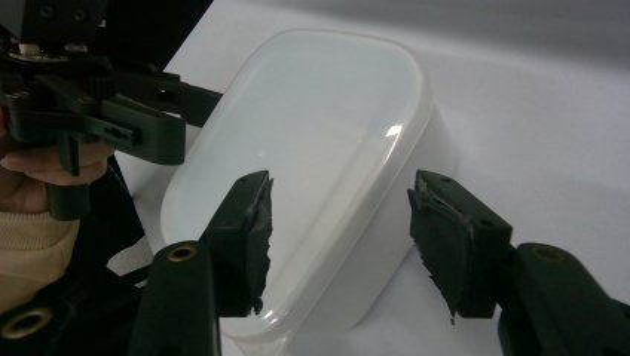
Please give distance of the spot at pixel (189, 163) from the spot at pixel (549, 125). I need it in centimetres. Approximately 16.7 cm.
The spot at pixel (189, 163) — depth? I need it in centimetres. Maybe 16.9 cm.
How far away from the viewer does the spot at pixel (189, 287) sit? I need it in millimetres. About 58 mm from the camera.
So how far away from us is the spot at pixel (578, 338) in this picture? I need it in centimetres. It's 4.7 cm away.
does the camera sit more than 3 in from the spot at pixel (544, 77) yes
